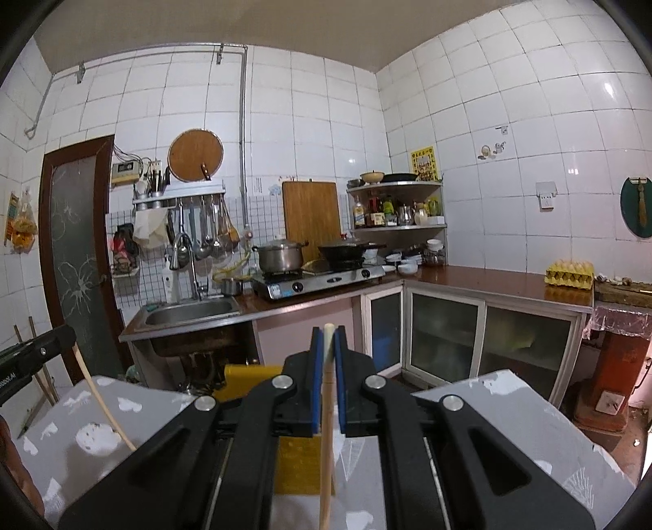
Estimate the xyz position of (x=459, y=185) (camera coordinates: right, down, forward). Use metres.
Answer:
(0.969, -0.598, 1.580)

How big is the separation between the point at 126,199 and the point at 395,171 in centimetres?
214.2

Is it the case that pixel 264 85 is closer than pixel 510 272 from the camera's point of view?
No

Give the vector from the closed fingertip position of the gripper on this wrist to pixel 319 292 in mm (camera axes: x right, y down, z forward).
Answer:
(-38, 92, 1148)

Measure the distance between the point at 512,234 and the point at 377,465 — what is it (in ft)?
5.247

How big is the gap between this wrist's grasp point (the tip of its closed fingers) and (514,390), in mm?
470

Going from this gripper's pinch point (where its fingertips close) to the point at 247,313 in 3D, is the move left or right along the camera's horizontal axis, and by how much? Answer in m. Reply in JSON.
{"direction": "left", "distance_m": 0.341}

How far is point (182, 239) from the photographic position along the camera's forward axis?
121.2cm

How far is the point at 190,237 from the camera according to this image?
4.352ft

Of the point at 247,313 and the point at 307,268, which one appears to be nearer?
the point at 247,313

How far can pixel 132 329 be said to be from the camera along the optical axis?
826mm

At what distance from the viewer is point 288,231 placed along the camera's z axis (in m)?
1.680

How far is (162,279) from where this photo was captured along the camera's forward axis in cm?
130.1

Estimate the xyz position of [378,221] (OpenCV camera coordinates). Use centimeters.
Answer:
(38.2, -33.9, 182.1)

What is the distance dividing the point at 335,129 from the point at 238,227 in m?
1.122

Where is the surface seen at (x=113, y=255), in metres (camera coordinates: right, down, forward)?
(-1.273, -0.076, 1.097)

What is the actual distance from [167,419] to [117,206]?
141.3cm

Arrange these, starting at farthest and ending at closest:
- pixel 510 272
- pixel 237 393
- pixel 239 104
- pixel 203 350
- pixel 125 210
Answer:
pixel 239 104, pixel 510 272, pixel 125 210, pixel 203 350, pixel 237 393

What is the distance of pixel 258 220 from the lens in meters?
1.590

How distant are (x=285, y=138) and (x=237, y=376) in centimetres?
174.3

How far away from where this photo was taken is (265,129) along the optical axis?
154.9cm

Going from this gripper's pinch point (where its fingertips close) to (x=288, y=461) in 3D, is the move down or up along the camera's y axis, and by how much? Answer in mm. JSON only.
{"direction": "down", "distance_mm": 176}

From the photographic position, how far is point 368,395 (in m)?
0.077

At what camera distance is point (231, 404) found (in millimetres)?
74

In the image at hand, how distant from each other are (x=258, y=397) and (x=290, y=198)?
1697mm

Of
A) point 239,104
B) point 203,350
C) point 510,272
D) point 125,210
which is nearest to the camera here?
point 203,350

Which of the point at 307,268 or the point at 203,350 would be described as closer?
the point at 203,350
